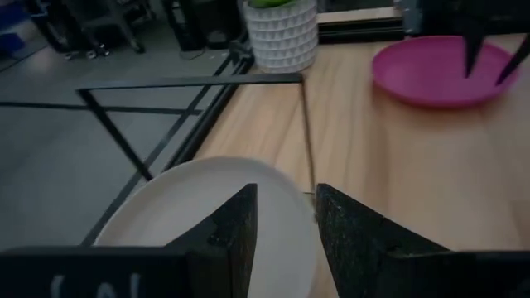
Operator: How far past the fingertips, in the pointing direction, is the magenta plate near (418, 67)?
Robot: Projected onto the approach axis, the distance from the fingertips to the magenta plate comes to 37.2 cm.
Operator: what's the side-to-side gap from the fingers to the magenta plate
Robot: Laterally, the magenta plate lies away from the gripper tips by 24.3 cm to the right.
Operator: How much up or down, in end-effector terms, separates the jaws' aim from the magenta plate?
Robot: To bring the jaws onto the magenta plate vertically in the wrist view, the gripper should travel 3.6 cm up.
